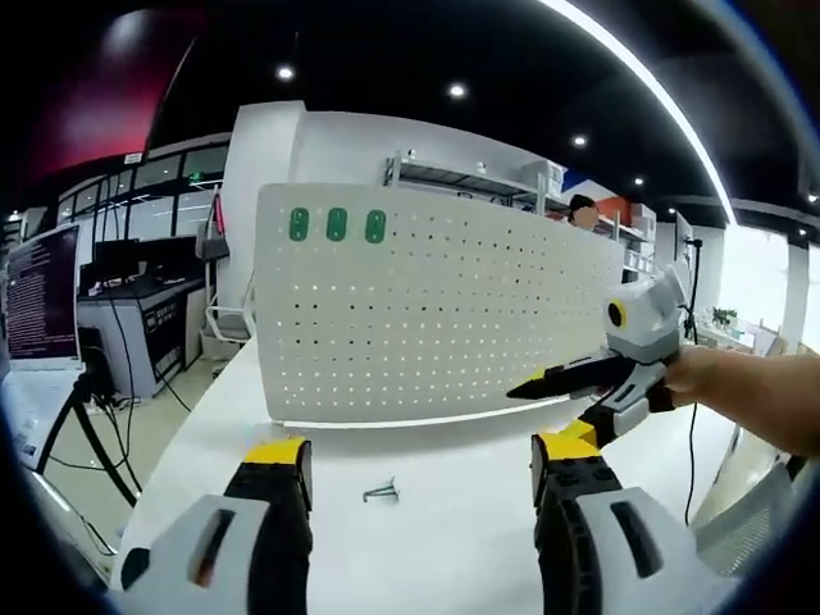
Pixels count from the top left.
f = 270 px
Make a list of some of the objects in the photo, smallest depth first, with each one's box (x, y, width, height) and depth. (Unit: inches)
- small metal hook: [363, 477, 35, 27]; 11.4 in
- green plastic hook plate: [290, 208, 19, 33]; 12.5 in
- green plastic hook plate: [327, 208, 20, 34]; 13.0 in
- green plastic hook plate: [365, 210, 21, 33]; 13.5 in
- white pegboard: [255, 184, 368, 238]; 14.6 in
- white office chair: [201, 275, 55, 86]; 60.7 in
- metal storage shelf: [384, 156, 184, 57]; 77.5 in

